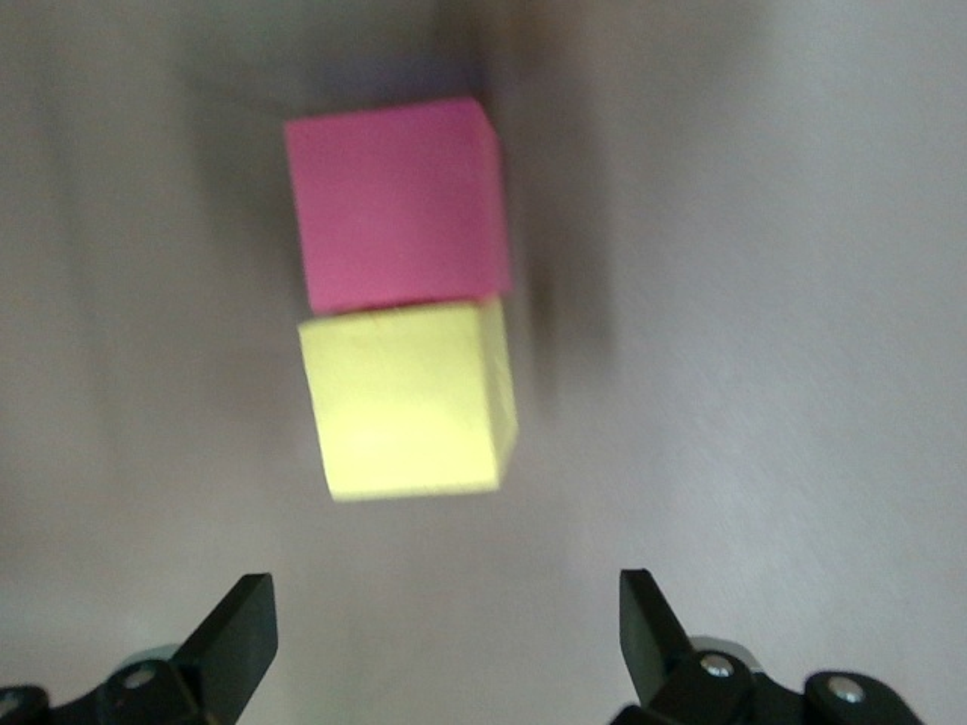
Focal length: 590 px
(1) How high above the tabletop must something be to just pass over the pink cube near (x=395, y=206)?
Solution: Approximately 6.5 cm.
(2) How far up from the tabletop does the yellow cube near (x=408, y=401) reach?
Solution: Approximately 6.9 cm.
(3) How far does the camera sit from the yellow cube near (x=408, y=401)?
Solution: Approximately 18.3 cm.
